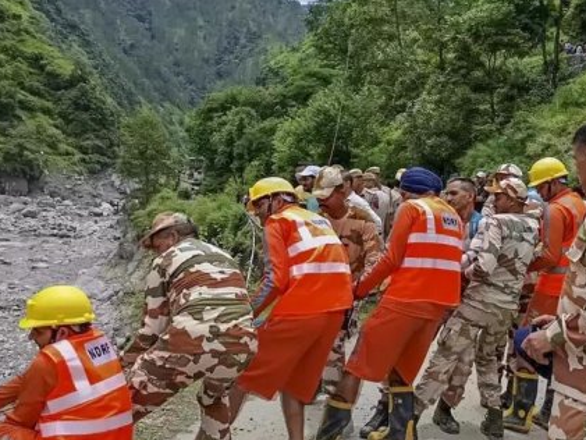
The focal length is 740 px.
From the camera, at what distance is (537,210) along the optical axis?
244 inches

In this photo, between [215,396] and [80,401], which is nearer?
[80,401]

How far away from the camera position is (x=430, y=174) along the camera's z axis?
565 cm

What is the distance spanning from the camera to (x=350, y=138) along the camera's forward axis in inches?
952

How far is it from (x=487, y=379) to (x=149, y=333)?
2.71 meters

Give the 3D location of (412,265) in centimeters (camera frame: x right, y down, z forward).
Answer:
(86, 32, 529)

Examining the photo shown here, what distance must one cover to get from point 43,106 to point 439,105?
2252 inches

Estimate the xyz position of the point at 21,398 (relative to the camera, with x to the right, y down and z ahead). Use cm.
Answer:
(-134, 88, 395)

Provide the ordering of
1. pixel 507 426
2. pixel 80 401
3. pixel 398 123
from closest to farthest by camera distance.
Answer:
pixel 80 401 → pixel 507 426 → pixel 398 123

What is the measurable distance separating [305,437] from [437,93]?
17538 millimetres

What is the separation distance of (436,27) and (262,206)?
78.1 feet

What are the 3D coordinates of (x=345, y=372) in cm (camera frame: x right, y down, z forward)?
(38, 108, 533)

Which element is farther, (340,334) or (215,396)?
(340,334)

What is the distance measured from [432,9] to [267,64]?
21720mm

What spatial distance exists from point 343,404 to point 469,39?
18.0 meters

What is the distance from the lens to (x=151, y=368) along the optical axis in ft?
14.8

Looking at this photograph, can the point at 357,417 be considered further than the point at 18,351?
No

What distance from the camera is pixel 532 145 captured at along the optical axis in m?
19.7

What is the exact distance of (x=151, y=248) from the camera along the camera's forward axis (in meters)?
4.76

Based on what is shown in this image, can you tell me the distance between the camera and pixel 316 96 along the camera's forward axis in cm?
2894

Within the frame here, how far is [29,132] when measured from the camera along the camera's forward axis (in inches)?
2490

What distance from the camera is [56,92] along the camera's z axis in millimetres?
74739

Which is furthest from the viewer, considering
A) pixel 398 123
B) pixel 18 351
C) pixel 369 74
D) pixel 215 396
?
pixel 369 74
